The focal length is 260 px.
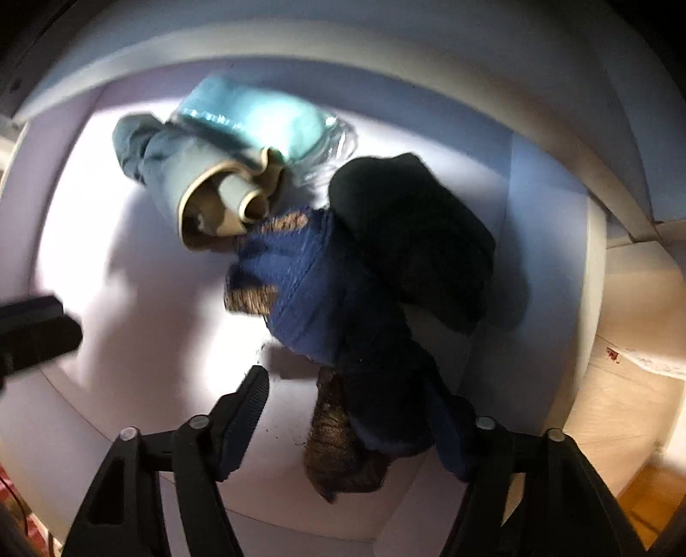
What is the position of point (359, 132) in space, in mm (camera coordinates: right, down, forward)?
(15, -115, 159)

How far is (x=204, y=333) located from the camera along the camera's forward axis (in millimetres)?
161

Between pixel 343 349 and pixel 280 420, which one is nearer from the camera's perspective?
pixel 343 349

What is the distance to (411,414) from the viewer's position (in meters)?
0.102

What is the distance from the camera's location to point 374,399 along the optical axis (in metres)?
0.104

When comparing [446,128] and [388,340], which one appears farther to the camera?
[446,128]

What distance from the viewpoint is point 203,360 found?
16.1 cm

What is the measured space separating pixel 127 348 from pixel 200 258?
10.3 centimetres

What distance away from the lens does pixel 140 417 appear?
0.162 metres

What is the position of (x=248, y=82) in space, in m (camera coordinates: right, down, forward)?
(-0.076, -0.182, 0.161)

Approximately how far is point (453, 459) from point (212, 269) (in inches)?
6.60

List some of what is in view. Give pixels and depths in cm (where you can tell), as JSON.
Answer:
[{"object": "grey-green jacket", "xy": [171, 171]}, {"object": "navy garment", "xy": [309, 296], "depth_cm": 10.9}]

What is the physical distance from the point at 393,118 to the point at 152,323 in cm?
23.4

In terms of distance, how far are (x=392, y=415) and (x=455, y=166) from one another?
16.7 cm

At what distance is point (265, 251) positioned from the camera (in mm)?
117

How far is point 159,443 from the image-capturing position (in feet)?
0.206

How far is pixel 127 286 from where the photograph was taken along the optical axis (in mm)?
158
